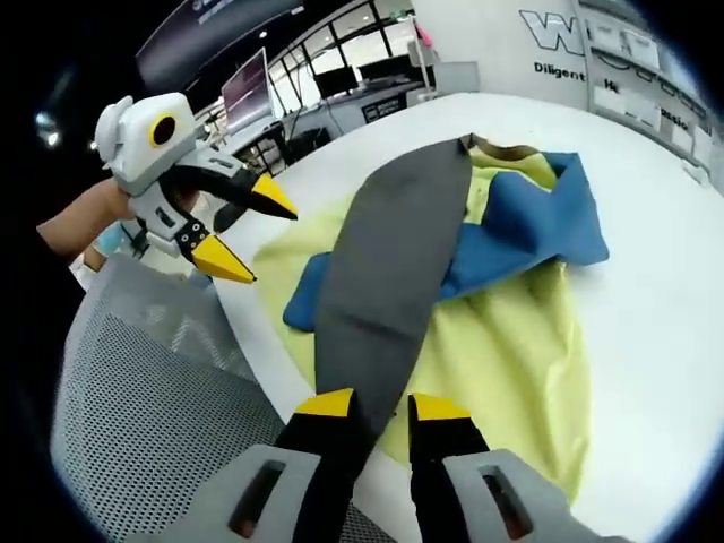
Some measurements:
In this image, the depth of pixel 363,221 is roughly 23 centimeters.
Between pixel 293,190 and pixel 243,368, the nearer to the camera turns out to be pixel 243,368.
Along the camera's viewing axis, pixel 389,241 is 20 centimeters out.
